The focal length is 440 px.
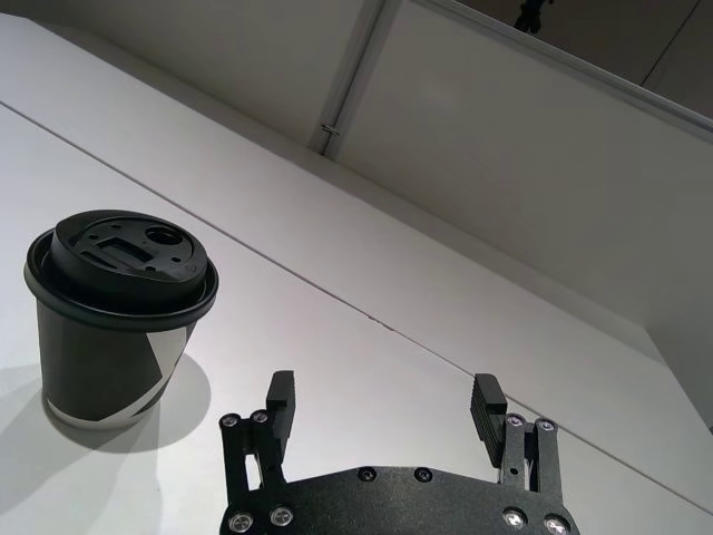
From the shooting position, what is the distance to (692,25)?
161.2 centimetres

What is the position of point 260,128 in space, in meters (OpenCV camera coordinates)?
(-0.206, -0.292, 0.913)

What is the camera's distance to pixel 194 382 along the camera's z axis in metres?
0.301

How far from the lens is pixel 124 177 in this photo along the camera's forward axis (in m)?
0.485

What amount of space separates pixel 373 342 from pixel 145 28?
0.923 meters

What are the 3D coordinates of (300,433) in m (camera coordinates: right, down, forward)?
(-0.041, 0.116, 0.308)

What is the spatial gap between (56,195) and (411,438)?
0.392 metres

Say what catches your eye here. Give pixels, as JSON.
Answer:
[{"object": "cup", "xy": [116, 323]}]

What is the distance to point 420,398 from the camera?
0.406 m

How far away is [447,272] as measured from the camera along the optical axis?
71.2 centimetres

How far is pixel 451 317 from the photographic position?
22.99 inches

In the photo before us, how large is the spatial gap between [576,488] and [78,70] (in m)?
0.881

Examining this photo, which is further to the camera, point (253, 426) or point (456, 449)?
point (456, 449)

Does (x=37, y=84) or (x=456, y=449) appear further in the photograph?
(x=37, y=84)

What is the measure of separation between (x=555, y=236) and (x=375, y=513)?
93.3 centimetres

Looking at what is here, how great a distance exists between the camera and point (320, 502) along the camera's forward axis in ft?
0.353

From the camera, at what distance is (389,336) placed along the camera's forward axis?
0.469 meters

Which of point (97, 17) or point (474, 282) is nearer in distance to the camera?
point (474, 282)
